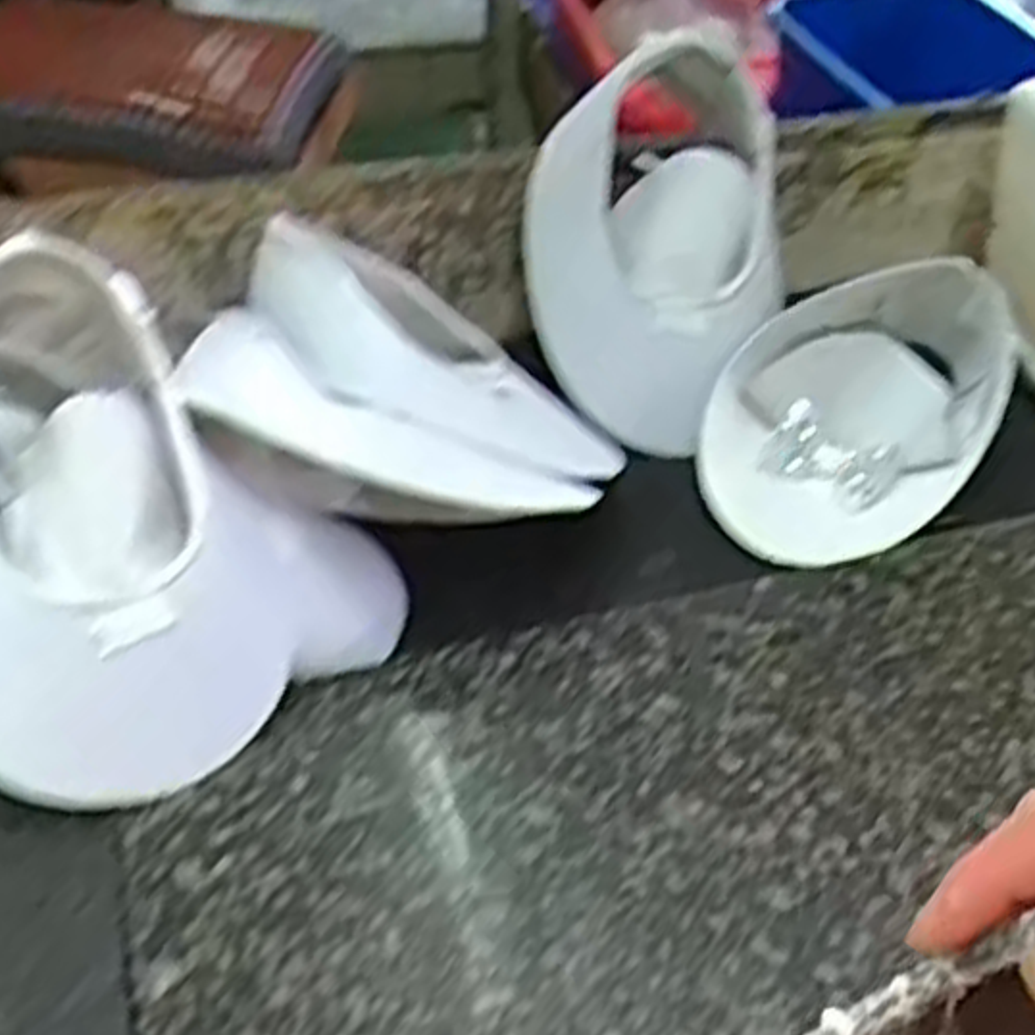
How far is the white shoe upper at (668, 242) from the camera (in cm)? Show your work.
Opposite edges: (652, 32), (677, 457)
Real span ~ 18.9 cm
Span in the image = sqrt((677 - 652)**2 + (457 - 32)**2) = 426 px
Focal length ~ 1390 px
Depth = focal length * real span / span in the image = 1390 * 18.9 / 426 = 61.7 cm
